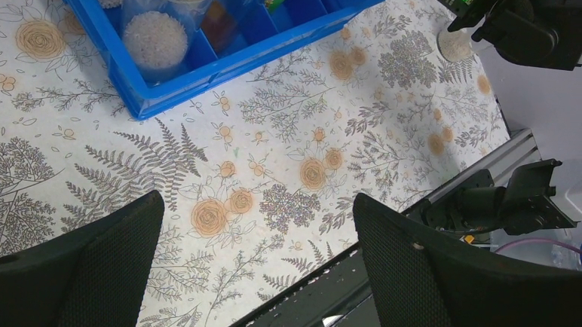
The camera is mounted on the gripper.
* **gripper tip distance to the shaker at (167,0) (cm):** 15
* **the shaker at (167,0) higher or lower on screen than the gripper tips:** higher
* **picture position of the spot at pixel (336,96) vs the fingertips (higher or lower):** higher
